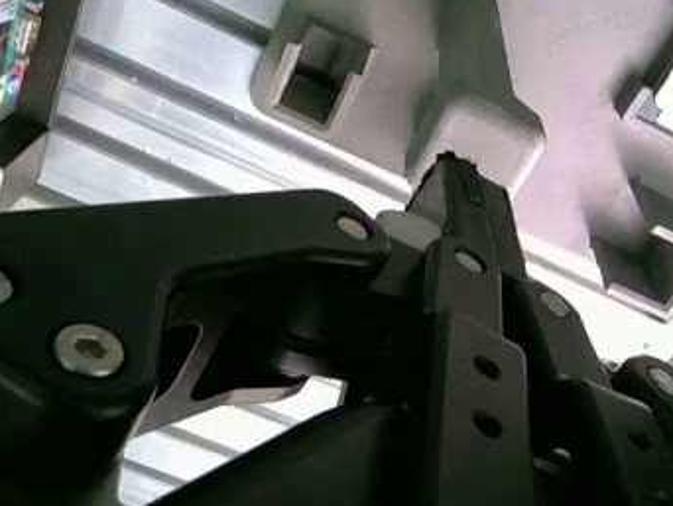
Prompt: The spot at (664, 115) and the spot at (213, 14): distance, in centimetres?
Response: 19.1 cm.

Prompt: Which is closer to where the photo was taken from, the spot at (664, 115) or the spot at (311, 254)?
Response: The spot at (311, 254).

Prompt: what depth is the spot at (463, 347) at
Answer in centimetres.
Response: 9.6 cm.

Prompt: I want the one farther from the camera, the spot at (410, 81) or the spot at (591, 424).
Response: The spot at (410, 81).

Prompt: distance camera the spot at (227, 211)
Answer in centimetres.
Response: 10.9 cm.

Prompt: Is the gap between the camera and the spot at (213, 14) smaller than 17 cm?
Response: No.

